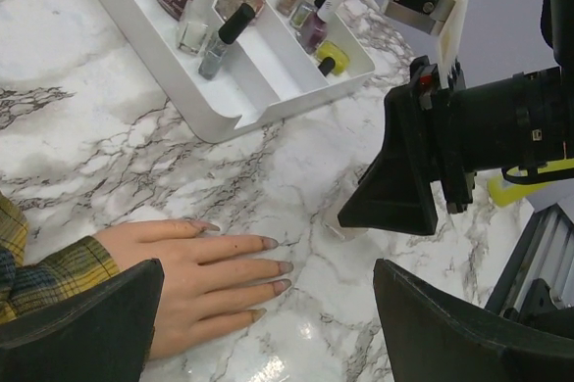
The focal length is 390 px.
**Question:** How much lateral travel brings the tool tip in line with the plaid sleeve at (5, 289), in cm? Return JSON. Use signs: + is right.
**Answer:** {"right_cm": -11.8}

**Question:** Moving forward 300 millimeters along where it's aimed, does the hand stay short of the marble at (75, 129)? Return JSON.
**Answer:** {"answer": false}

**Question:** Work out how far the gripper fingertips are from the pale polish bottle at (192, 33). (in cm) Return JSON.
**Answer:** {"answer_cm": 27.6}

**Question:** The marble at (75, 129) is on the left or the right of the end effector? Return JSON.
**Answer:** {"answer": "left"}

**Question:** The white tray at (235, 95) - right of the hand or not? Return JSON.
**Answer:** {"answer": false}

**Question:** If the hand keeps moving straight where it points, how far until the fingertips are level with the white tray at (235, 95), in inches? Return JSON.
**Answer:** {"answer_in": 9.8}

